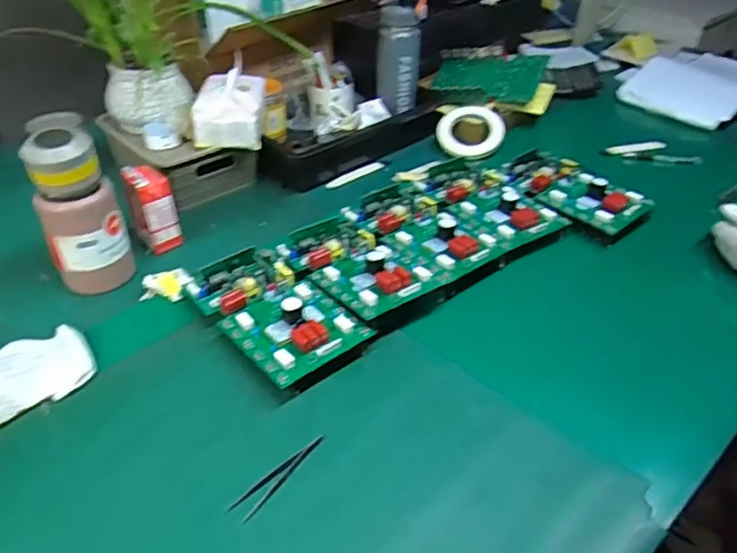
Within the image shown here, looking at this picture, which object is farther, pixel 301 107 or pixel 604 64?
pixel 604 64

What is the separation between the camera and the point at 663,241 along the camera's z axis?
0.881 metres

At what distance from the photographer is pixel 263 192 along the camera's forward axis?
0.996m

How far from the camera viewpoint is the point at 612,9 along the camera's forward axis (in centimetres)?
151.6

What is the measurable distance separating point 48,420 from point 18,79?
77.6 centimetres

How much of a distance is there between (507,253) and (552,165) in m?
0.218

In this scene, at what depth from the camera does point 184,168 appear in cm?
89.0

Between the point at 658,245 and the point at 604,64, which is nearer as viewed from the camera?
the point at 658,245

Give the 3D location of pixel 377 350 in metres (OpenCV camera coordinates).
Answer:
(0.010, 0.081, 0.661)

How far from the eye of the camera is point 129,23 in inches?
34.26

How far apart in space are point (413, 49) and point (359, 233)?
1.345ft

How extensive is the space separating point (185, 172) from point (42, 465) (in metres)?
0.468

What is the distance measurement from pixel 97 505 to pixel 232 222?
0.481m

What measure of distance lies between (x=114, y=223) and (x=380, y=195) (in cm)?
36.1

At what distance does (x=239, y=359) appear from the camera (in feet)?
2.202

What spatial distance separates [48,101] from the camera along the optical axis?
3.718 ft

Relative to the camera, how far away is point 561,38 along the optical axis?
4.927ft

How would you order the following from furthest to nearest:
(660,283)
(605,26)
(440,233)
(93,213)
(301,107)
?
(605,26) > (301,107) > (660,283) > (440,233) > (93,213)

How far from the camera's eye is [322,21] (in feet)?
3.954

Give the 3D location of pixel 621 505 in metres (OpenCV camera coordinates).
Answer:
(0.228, 0.205, 0.538)

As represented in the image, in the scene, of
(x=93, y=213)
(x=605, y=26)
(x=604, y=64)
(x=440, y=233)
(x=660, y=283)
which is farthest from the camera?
(x=605, y=26)

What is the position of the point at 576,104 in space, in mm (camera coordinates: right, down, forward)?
(382, -317, 1104)

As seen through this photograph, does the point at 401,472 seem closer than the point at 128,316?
Yes
